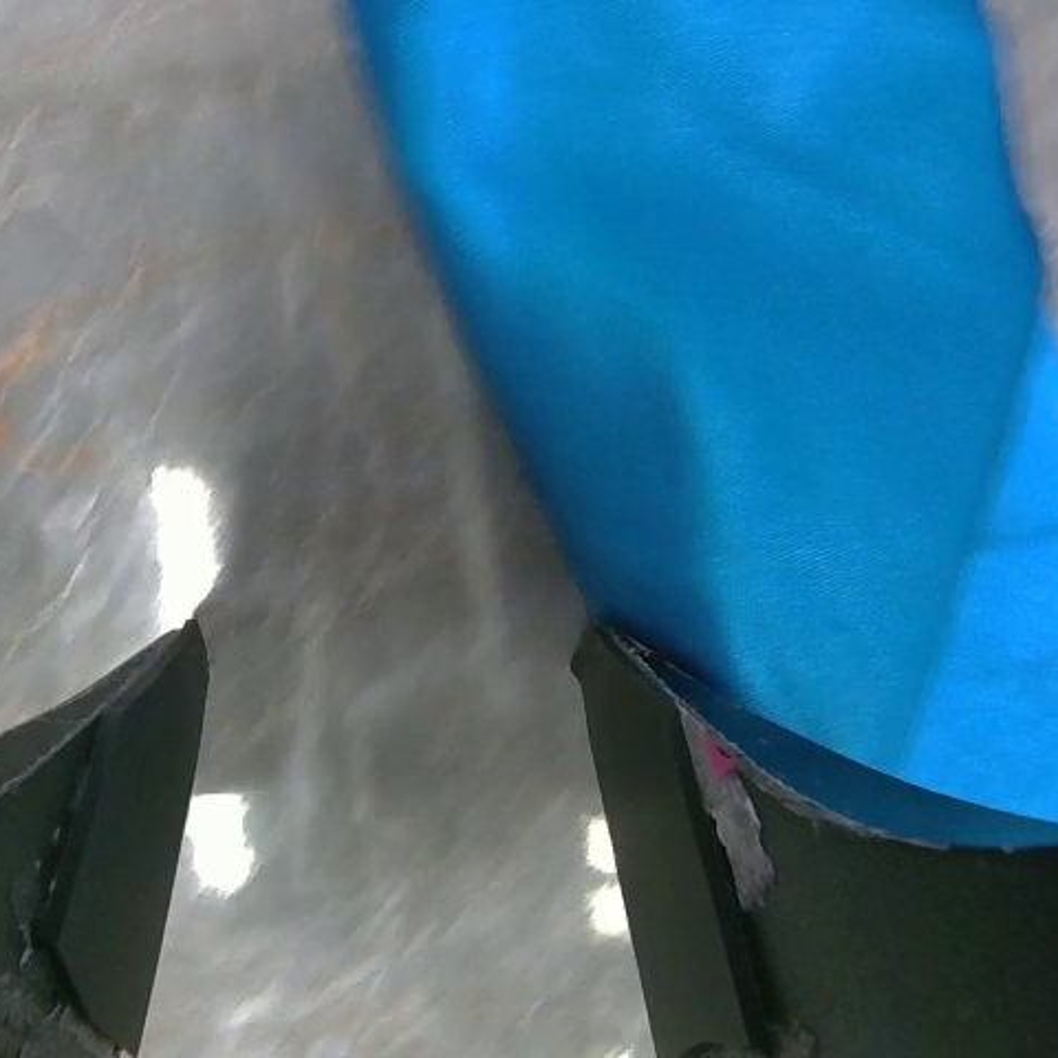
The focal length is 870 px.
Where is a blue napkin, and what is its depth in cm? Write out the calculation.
Pixel: (730, 236)
Endpoints: (528, 470), (1052, 330)
Span in pixels = √((1052 - 528)² + (470 - 330)²) = 542 px
Actual span ≈ 9.0 cm
Depth = focal length × actual span / span in pixels = 870 × 9.0 / 542 = 14.4 cm
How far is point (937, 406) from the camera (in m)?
0.142
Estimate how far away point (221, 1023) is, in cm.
16.3
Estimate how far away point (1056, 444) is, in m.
0.144
